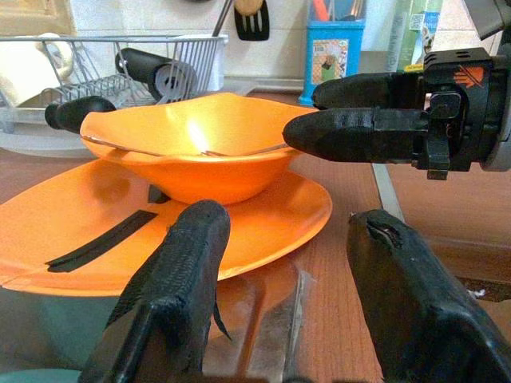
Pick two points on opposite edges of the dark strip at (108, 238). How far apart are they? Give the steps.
True size ≈ 7.9 cm
Endpoints: (51, 271), (155, 213)
Size in pixels = √((155 - 51)² + (271 - 213)²) = 119 px
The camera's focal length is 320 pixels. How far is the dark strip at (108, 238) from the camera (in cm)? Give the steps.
Distance = focal length · true size / size in pixels = 320 · 7.9 / 119 = 21.2 cm
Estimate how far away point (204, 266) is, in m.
0.070
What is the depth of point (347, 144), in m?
0.174
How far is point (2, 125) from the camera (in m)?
0.405
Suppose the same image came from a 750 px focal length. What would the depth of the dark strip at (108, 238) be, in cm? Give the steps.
Distance = focal length · true size / size in pixels = 750 · 7.9 / 119 = 49.8 cm
